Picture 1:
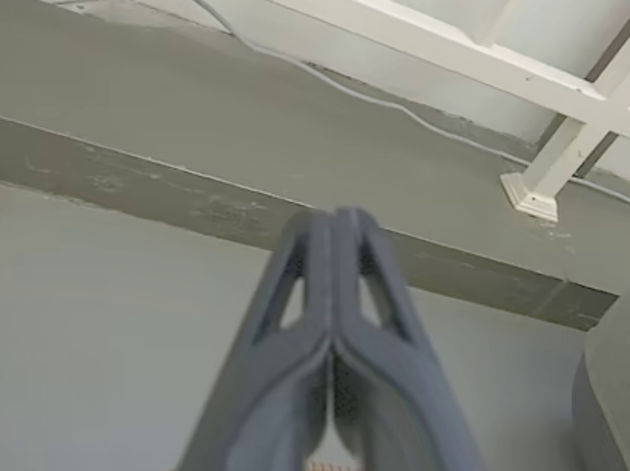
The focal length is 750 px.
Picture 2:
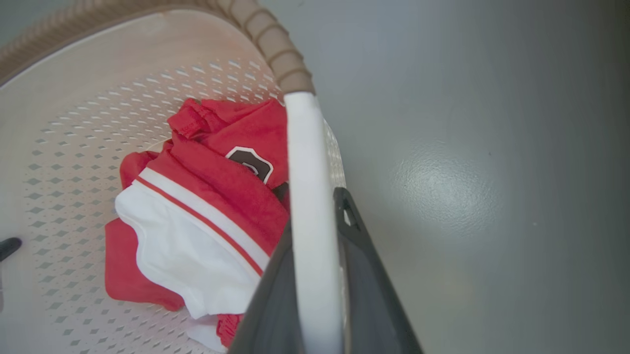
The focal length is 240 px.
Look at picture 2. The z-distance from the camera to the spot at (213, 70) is 15.5 cm.
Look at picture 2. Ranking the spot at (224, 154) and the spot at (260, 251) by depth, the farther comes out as the spot at (224, 154).
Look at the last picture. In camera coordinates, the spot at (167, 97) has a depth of 17.7 cm.
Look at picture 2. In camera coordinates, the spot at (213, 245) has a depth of 15.2 cm.
